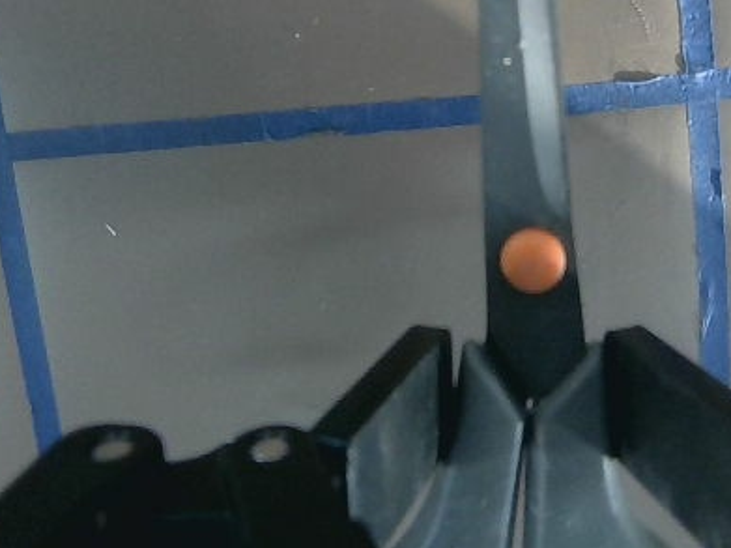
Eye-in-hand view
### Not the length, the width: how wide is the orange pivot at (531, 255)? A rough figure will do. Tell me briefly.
The breadth of the orange pivot at (531, 255) is about 1 cm.

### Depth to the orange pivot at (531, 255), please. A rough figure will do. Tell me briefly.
The camera sees the orange pivot at (531, 255) at a depth of 14 cm.

